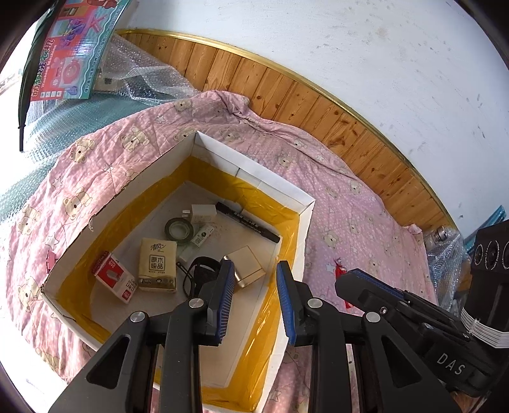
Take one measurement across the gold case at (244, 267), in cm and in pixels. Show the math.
Actual span: about 5.2 cm
Edges: (235, 251), (253, 282)
Apparent span = sqrt((253 - 235)^2 + (282 - 251)^2) = 36 px
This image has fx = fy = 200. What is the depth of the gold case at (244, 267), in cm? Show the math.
Depth = focal length * actual span / apparent span = 200 * 5.2 / 36 = 28.9 cm
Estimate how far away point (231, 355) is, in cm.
22.6
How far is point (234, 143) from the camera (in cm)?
49.5
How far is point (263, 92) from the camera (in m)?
0.544
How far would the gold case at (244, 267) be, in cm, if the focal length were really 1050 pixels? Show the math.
Depth = focal length * actual span / apparent span = 1050 * 5.2 / 36 = 151.7 cm
